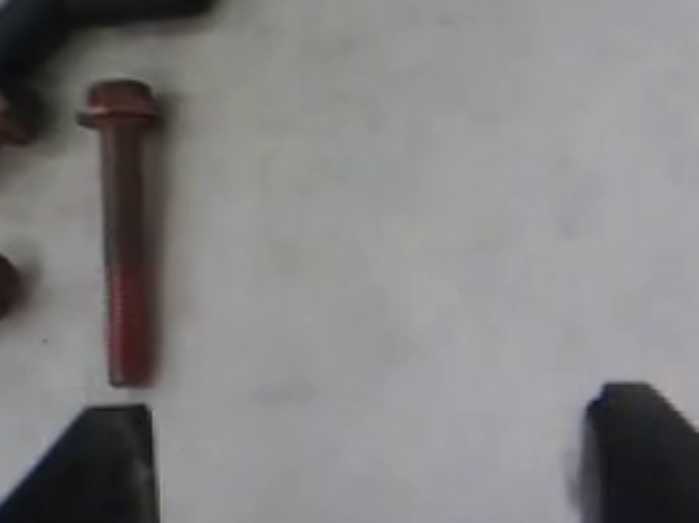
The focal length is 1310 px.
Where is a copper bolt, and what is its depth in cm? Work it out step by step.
Position in the image: (118, 102)
Endpoints: (118, 81), (118, 385)
Span in the image = 385 - 81 = 304 px
Real span: about 7.2 cm
Distance from the camera = focal length * real span / span in the image = 1310 * 7.2 / 304 = 31.0 cm
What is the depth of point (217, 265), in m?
0.31
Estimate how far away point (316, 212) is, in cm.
29.8
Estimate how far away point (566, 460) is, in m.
0.26
